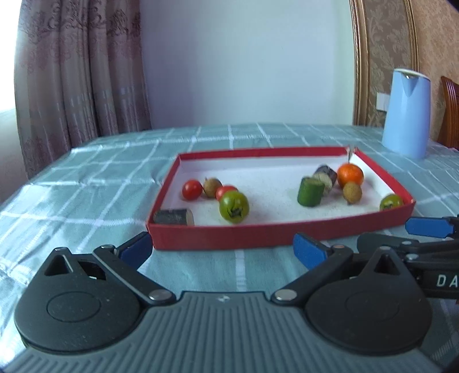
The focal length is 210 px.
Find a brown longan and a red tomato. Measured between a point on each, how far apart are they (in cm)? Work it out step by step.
Brown longan: pixel (212, 187), depth ≈ 27.4 cm
Red tomato: pixel (191, 189), depth ≈ 27.5 cm
Difference in the image plane ≈ 2.7 cm
Depth difference = 27.5 − 27.4 = 0.1 cm
Total distance = √(difference in the image plane² + depth difference²) = √(2.7² + 0.1²) = 2.7 cm
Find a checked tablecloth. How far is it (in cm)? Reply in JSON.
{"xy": [86, 184], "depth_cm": 34.4}
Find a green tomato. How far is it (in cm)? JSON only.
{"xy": [234, 207], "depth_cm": 22.2}
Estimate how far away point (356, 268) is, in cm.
8.0
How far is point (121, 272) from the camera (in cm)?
7.1
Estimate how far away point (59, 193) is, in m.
0.32
